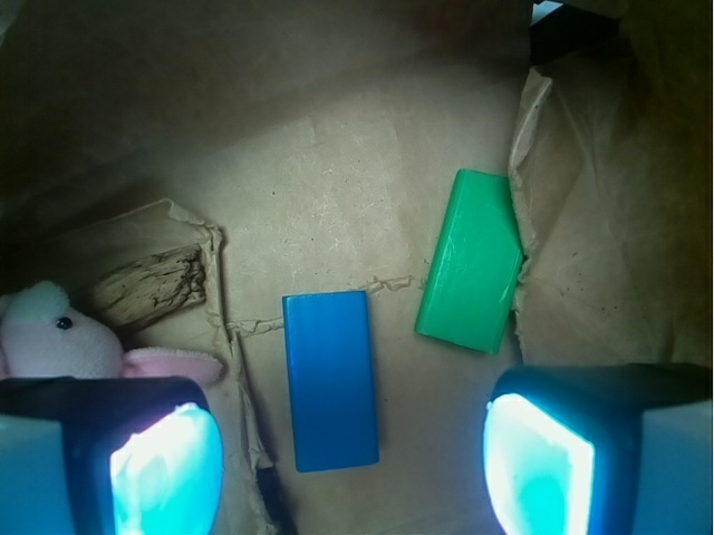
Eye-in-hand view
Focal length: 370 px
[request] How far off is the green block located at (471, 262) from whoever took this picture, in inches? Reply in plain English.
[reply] The green block located at (471, 262) sits 5.0 inches from the camera.
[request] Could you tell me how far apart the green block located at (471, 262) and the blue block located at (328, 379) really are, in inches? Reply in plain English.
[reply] A string stretched from the green block located at (471, 262) to the blue block located at (328, 379) would measure 2.5 inches.
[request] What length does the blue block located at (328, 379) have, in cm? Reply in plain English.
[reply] Taking its longest dimension, the blue block located at (328, 379) measures about 6.0 centimeters.
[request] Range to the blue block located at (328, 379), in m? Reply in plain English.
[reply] The blue block located at (328, 379) lies at roughly 0.126 meters from the camera.
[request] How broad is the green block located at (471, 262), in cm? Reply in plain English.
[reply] For the green block located at (471, 262), the width is 2.8 centimeters.
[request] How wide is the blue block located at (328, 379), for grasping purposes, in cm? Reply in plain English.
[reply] The blue block located at (328, 379) is approximately 3.0 centimeters in width.
